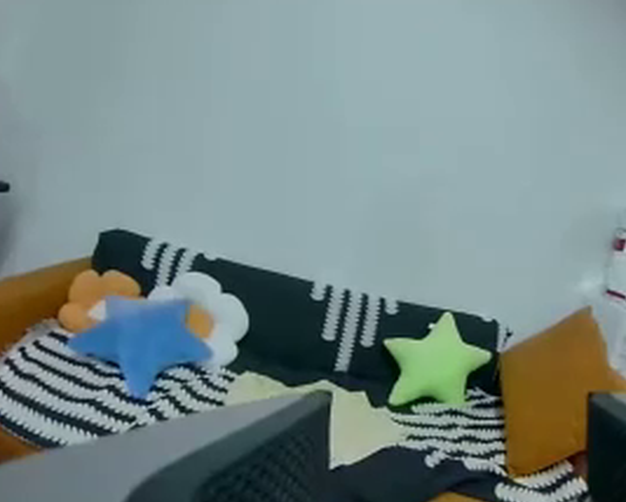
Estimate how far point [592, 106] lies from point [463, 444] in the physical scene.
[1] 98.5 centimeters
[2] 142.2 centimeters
2
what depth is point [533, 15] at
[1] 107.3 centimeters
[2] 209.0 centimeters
1
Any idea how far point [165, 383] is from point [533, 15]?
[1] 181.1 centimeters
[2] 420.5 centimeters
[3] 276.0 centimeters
1
